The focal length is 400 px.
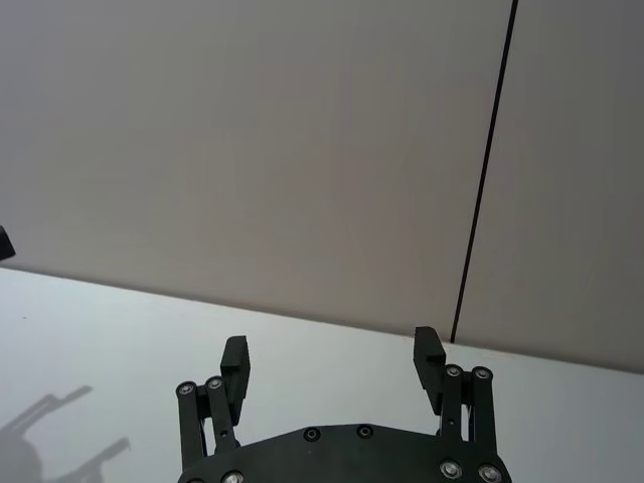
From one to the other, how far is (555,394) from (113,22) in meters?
0.571

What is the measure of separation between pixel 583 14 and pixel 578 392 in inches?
12.85

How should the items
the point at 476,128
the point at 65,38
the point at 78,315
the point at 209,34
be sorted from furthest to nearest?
the point at 78,315 → the point at 65,38 → the point at 209,34 → the point at 476,128

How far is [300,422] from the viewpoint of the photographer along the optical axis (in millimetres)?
357

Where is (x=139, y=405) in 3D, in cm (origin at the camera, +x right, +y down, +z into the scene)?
(-16.7, 15.3, 36.9)

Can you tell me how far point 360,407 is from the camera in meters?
0.369

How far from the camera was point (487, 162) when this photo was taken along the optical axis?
34.6 cm

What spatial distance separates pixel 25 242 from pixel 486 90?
652mm

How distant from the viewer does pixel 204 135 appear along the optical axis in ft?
1.380

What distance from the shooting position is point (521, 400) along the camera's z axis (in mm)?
369

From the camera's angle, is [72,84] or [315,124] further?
[72,84]

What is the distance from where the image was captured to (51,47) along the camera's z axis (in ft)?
1.421

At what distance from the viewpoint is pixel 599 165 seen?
319 mm

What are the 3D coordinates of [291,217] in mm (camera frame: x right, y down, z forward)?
(-28, -26, 429)

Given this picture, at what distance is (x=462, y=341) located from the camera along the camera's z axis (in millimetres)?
425

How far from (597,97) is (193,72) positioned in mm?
357

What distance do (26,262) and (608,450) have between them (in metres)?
0.748

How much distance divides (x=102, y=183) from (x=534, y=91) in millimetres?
482

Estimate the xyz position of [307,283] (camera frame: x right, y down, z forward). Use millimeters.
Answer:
(-12, 48, 457)

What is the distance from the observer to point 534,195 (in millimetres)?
344

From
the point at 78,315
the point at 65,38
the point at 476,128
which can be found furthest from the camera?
the point at 78,315

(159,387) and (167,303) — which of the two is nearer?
(159,387)

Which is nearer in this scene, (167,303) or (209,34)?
(209,34)
